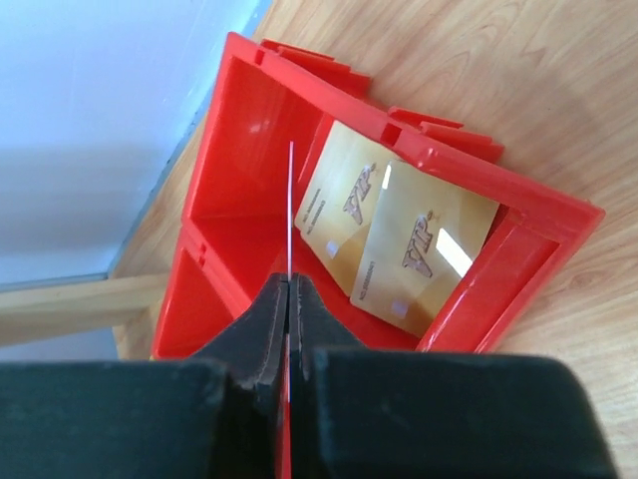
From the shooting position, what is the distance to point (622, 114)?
0.552 ft

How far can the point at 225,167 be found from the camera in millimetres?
255

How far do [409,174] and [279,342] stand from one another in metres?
0.14

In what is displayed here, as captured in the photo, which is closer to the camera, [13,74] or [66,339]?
[13,74]

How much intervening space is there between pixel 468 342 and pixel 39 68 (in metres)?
0.36

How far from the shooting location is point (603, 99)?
0.565 ft

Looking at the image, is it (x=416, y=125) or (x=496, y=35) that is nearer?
(x=416, y=125)

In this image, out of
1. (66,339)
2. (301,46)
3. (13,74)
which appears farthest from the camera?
(66,339)

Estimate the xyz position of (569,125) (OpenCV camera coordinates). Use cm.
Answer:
(10.2, -4.7, 18.1)

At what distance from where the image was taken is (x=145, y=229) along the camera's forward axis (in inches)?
20.81

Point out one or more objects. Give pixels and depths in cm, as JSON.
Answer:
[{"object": "red plastic bin", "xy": [228, 150], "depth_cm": 24.9}]

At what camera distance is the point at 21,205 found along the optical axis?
45.6cm

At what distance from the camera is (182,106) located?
1.364 ft

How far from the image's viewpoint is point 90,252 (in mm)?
618

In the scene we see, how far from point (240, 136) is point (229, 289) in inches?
3.52

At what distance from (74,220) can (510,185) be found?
535mm

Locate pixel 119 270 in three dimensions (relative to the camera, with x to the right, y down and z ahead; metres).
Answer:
(-0.295, 0.046, 0.608)

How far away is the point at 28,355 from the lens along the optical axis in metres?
0.62
